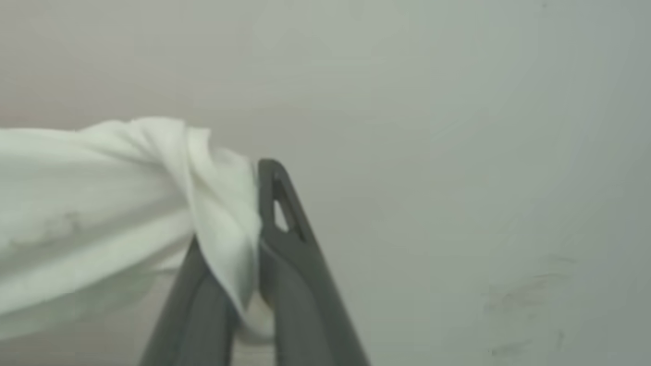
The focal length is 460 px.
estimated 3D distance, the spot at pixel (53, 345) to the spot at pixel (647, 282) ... 0.63 metres
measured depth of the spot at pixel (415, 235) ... 0.44 metres
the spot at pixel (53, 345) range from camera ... 0.46 metres
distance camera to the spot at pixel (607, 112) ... 0.40 metres
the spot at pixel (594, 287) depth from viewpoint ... 0.51 metres
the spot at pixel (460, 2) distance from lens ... 0.33 metres
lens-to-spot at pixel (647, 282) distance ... 0.52 metres
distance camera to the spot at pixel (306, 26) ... 0.32 metres
